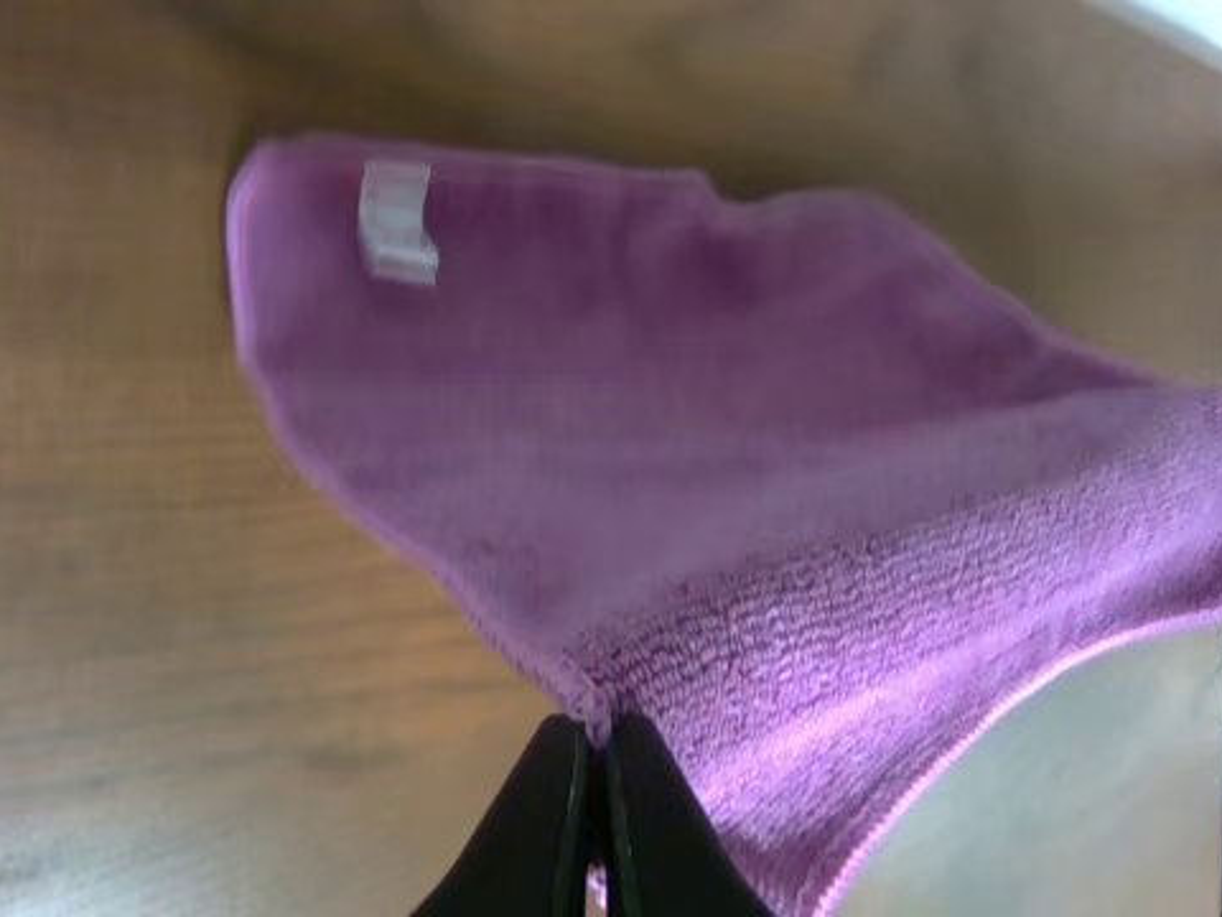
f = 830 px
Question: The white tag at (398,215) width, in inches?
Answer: 0.8

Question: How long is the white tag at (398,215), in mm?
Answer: 38

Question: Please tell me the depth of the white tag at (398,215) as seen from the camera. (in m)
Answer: 0.258

